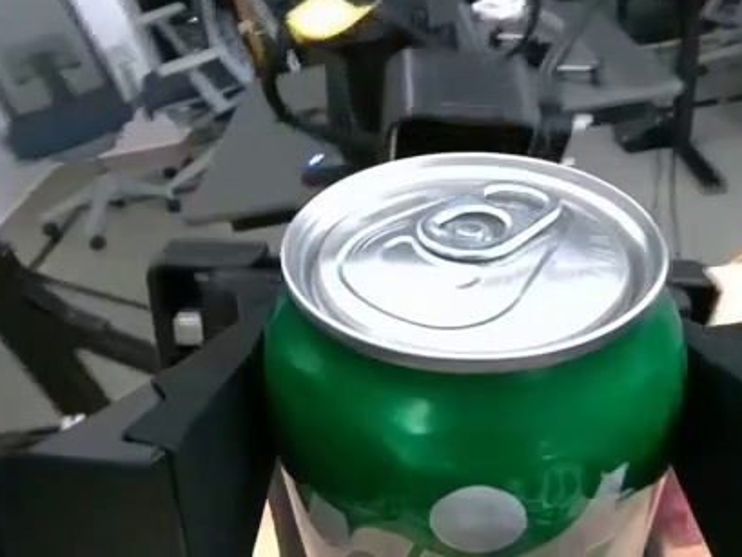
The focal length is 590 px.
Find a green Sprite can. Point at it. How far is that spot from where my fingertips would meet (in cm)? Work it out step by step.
Where the fingertips would meet: at (480, 330), depth ≈ 10.9 cm
Green Sprite can: at (478, 349), depth ≈ 7.0 cm
Ahead = object depth − fingertip depth = 7.0 − 10.9 = -3.9 cm
Right of the fingertips ≈ -0.4 cm
Down from the fingertips ≈ -0.4 cm
Distance = √(ahead² + right² + down²) = √((-3.9)² + (-0.4)² + (-0.4)²) = 3.9 cm
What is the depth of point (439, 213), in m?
0.090
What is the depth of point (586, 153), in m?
2.672
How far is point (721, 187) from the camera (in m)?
2.290
